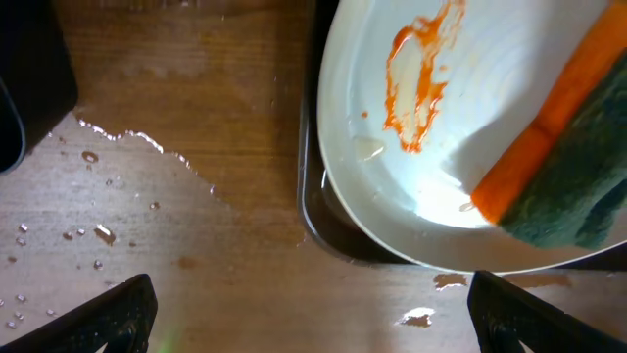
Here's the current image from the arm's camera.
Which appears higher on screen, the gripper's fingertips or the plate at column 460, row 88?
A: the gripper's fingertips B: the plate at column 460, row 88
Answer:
B
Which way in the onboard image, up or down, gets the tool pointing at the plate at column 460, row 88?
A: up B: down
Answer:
A
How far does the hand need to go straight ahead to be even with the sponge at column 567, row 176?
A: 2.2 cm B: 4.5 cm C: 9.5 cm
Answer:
B
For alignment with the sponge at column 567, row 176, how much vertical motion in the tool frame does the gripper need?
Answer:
1.6 cm up
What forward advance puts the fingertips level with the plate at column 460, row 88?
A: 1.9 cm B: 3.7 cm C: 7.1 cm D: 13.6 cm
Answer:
C
